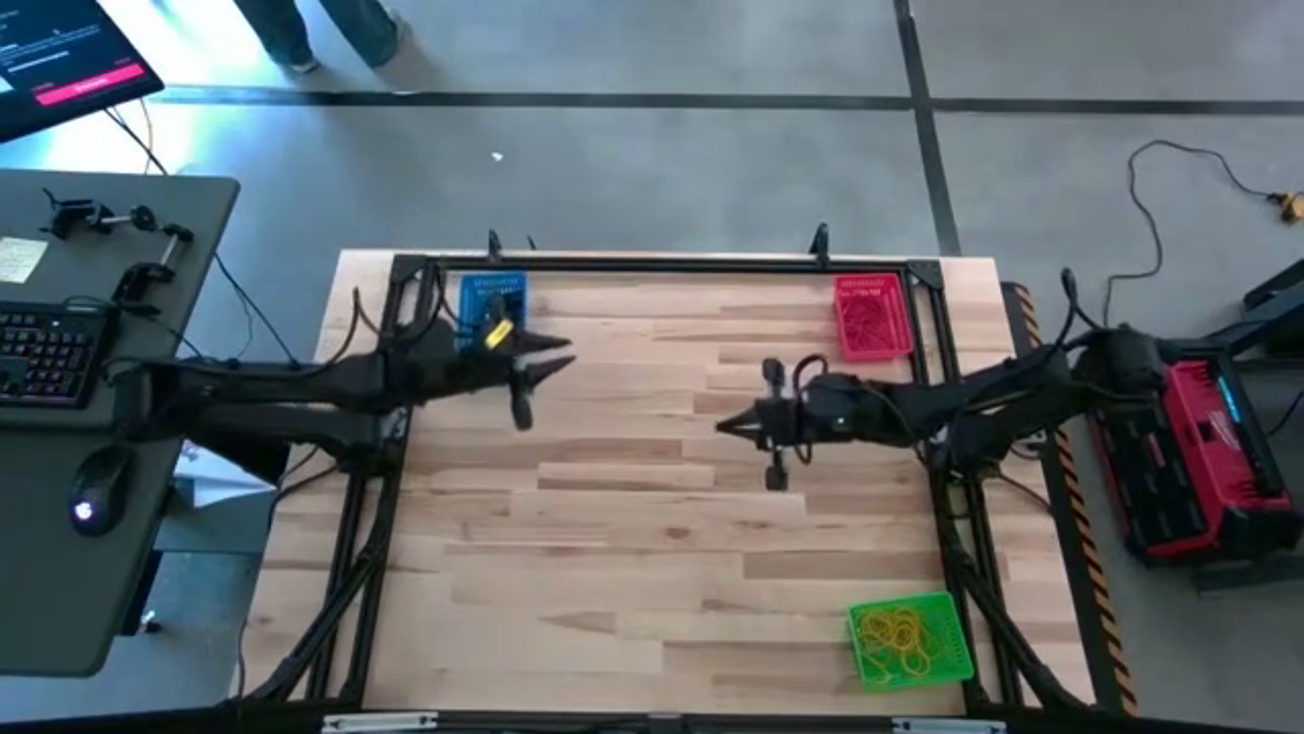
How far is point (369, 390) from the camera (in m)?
0.79
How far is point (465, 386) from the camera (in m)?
0.83
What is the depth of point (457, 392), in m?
0.83
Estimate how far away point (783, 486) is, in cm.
86.5
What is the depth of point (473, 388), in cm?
83.6
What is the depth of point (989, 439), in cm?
87.5
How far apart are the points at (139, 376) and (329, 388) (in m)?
0.20
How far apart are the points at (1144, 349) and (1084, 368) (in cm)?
6.3
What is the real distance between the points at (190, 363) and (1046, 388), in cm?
93.6
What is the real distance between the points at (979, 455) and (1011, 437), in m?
0.05
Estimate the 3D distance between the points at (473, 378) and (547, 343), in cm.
11.2
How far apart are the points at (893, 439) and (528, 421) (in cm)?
45.8
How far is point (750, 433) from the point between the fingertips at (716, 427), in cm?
6.1
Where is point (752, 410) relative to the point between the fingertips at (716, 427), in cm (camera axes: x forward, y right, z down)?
-4.3, 4.6, -2.6
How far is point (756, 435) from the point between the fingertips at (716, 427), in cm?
7.5
